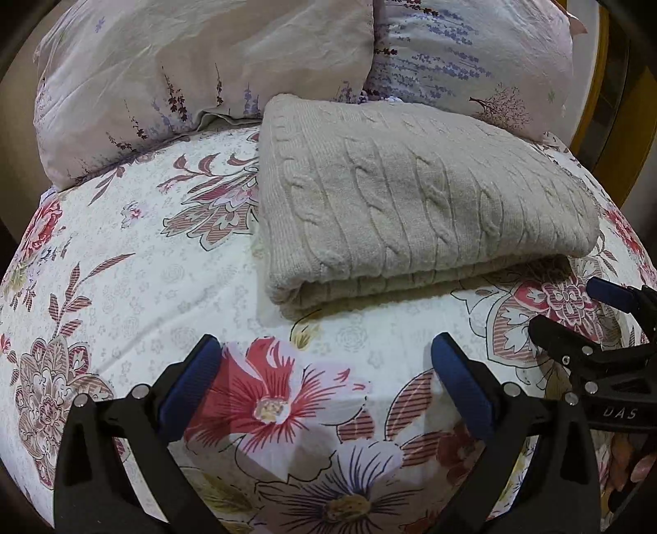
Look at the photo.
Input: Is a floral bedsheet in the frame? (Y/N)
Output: Y
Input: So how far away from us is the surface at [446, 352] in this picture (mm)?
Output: Close to 93 mm.
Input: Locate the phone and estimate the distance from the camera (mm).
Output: No phone in view, so I can't say.
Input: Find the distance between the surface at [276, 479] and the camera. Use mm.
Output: Roughly 75 mm.
